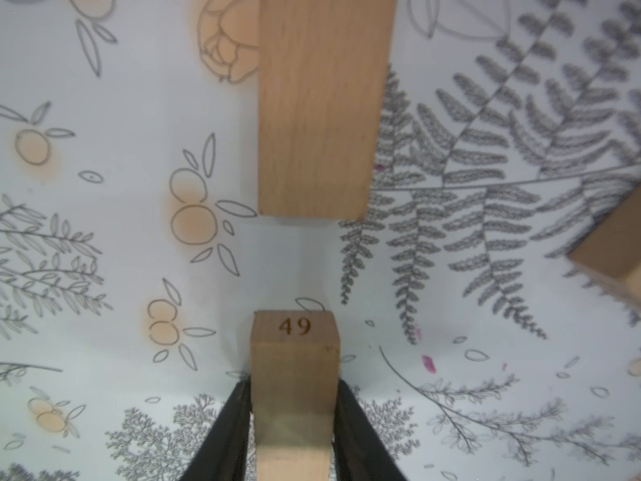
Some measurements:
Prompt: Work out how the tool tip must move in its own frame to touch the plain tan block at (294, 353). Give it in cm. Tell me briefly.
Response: 0.2 cm right, 3.0 cm up and 1.0 cm back in the hand's frame.

